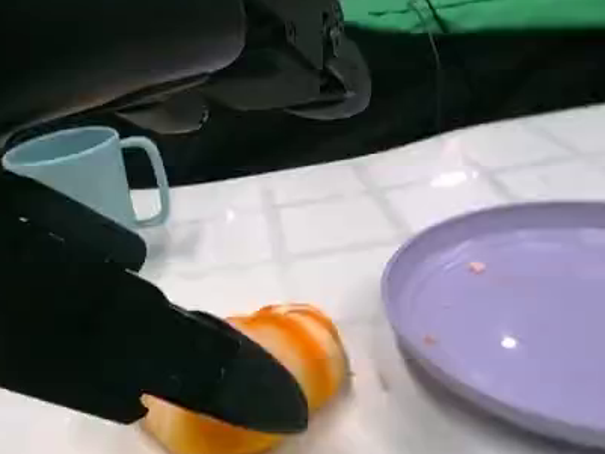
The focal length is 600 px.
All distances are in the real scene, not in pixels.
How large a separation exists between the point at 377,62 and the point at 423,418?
0.559 metres

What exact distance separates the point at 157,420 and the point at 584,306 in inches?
8.91

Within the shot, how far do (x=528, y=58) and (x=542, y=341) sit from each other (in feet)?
1.830

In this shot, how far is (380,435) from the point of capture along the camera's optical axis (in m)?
0.264

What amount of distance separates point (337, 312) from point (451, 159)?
249 mm

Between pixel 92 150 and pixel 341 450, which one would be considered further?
pixel 92 150

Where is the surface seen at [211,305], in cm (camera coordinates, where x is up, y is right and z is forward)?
(-4.9, -5.7, 37.1)

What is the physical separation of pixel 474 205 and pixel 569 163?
110mm

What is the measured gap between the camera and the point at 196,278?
40.4cm

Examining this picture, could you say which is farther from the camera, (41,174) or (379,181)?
(379,181)

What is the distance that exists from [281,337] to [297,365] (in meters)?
0.015

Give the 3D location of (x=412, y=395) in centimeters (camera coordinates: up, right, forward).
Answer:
(-7.9, 5.1, 28.4)

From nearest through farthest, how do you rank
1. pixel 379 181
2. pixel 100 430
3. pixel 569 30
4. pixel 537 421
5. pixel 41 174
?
1. pixel 537 421
2. pixel 100 430
3. pixel 41 174
4. pixel 379 181
5. pixel 569 30

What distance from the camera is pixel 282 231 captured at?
0.453 meters

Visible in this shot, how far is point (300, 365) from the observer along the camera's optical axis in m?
0.268

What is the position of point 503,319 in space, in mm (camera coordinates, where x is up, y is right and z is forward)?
(-49, 105, 323)

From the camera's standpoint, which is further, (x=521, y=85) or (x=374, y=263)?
(x=521, y=85)

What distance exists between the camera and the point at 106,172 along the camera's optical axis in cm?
37.2

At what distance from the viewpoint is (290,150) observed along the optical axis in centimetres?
74.8

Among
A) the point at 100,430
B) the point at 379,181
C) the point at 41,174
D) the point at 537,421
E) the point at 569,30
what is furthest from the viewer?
the point at 569,30

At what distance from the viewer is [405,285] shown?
13.54 inches

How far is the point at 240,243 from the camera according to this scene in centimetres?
44.2

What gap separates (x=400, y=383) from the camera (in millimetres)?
292
